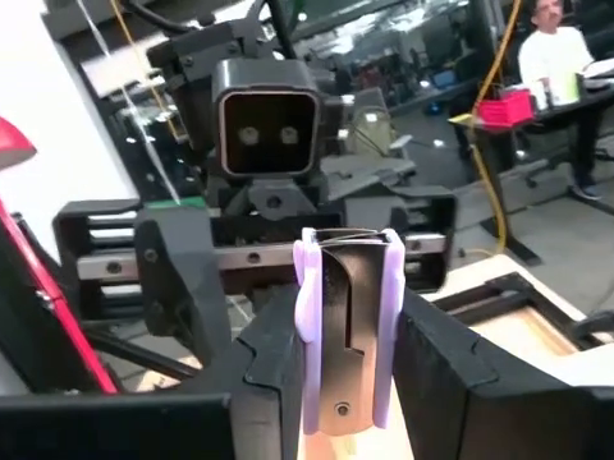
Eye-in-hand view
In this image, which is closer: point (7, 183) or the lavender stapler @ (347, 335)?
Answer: lavender stapler @ (347, 335)
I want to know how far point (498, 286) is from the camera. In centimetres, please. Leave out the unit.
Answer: 68.7
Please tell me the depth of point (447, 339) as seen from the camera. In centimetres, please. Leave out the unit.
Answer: 7.4
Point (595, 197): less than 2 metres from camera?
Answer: no
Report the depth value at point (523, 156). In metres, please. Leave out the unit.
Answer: 3.657
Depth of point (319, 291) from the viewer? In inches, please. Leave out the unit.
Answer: 3.4
